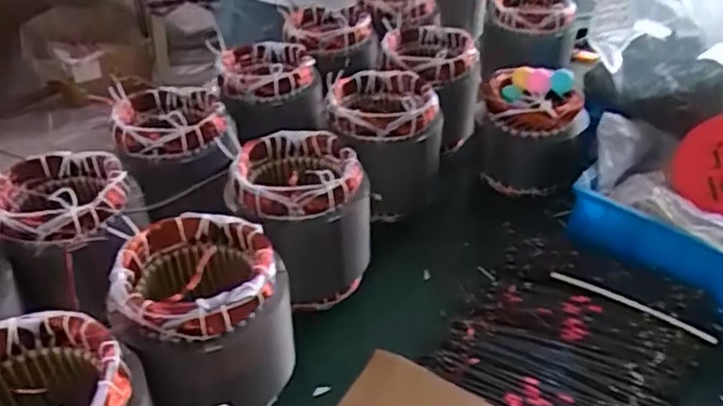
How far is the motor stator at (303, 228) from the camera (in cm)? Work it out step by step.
Opposite edges: (299, 130), (299, 310)
True size ≈ 20.6 cm
Size in pixels = 310 − 130 = 180 px
Focal length ≈ 630 px
Depth = focal length × true size ÷ size in pixels = 630 × 20.6 ÷ 180 = 72.1 cm
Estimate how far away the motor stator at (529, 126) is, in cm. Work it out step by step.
Opposite edges: (520, 67), (520, 195)
True size ≈ 18.5 cm
Size in pixels = 195 − 67 = 128 px
Depth = focal length × true size ÷ size in pixels = 630 × 18.5 ÷ 128 = 91.1 cm
